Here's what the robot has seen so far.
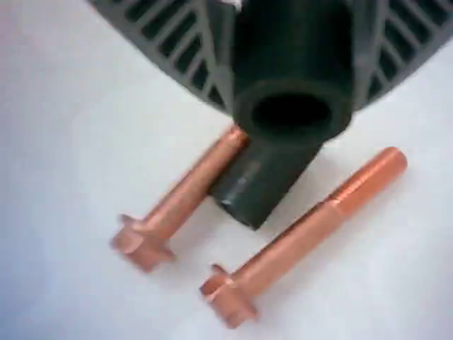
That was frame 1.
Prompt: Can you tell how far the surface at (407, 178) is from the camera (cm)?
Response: 21.2

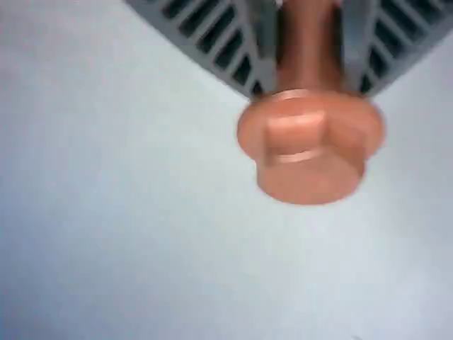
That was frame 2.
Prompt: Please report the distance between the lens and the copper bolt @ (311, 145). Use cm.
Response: 7.0

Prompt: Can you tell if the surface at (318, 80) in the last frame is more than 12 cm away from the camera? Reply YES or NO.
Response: NO

